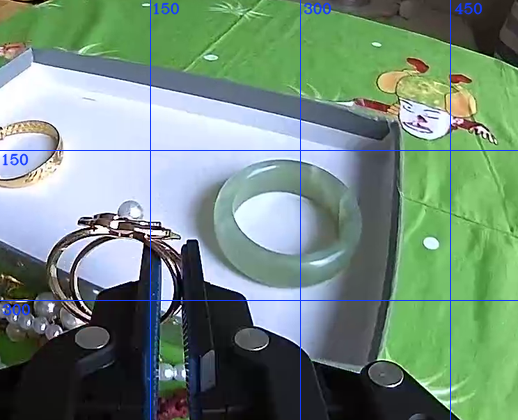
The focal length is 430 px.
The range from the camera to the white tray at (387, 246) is 208 millimeters.
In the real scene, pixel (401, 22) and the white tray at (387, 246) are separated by 863 millimeters, point to point.
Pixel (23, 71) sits 299 millimeters from the camera.
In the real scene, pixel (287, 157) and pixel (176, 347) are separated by 145 millimeters, point to point.
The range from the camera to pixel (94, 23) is 405 millimeters.
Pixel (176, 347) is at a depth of 183 millimeters.
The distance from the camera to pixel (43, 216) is 222 millimeters.
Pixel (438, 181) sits 282 millimeters from the camera.
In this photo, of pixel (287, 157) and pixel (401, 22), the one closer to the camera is pixel (287, 157).
